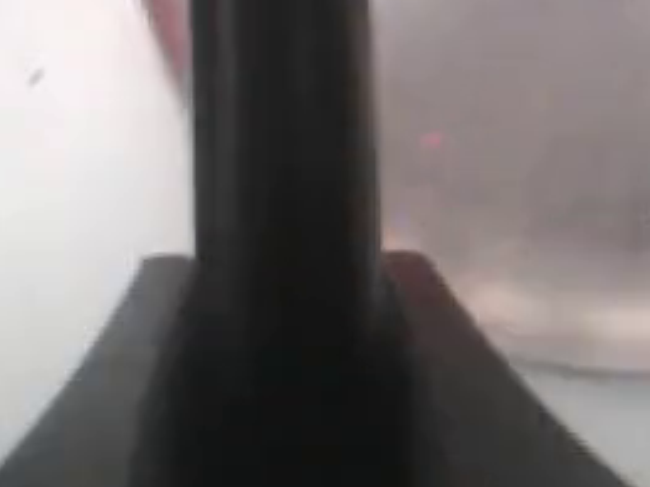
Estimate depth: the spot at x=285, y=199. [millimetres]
106 mm.
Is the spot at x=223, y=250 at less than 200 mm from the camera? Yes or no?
Yes.
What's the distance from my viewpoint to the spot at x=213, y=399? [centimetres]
11.0 cm.
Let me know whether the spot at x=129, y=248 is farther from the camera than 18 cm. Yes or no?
Yes.
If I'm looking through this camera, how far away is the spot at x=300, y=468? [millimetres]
107 mm.
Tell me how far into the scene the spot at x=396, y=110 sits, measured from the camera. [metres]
0.301 m.
